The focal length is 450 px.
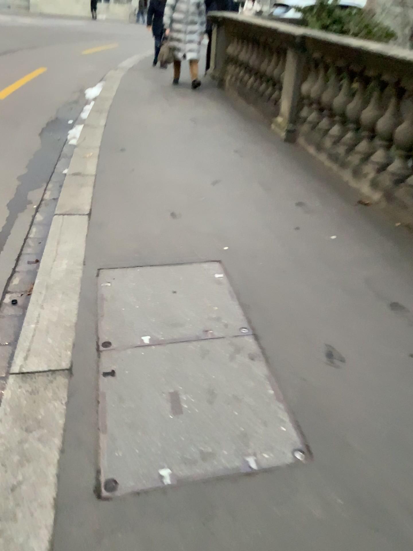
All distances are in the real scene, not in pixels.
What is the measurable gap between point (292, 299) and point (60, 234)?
5.09 feet

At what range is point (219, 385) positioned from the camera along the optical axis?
1857 mm

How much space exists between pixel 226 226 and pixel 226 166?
1234 millimetres

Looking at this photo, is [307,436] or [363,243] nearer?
[307,436]

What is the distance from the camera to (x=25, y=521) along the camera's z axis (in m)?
1.35

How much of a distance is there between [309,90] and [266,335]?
330cm

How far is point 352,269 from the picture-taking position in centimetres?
270

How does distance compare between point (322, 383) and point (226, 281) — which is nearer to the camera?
point (322, 383)

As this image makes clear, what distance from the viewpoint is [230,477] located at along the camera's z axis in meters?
1.50

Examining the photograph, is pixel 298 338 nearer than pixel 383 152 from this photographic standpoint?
Yes

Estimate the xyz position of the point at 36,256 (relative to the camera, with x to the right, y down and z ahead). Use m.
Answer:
(-1.05, -0.08, 2.81)

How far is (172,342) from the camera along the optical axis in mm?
2076

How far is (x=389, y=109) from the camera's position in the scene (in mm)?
3457

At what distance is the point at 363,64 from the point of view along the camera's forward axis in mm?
3588

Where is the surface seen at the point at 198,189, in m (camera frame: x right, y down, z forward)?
(-0.06, -0.65, 3.67)

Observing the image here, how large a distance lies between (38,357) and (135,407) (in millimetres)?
513

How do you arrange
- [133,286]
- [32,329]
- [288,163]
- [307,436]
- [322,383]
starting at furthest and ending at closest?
1. [288,163]
2. [133,286]
3. [32,329]
4. [322,383]
5. [307,436]

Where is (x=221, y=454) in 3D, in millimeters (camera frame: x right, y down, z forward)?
(55, 644, 1585)

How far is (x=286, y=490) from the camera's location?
1465mm

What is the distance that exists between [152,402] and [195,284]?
87 centimetres

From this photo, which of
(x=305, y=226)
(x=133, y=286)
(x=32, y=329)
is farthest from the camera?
(x=305, y=226)

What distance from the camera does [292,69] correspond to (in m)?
4.77

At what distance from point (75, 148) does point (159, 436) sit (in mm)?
3592
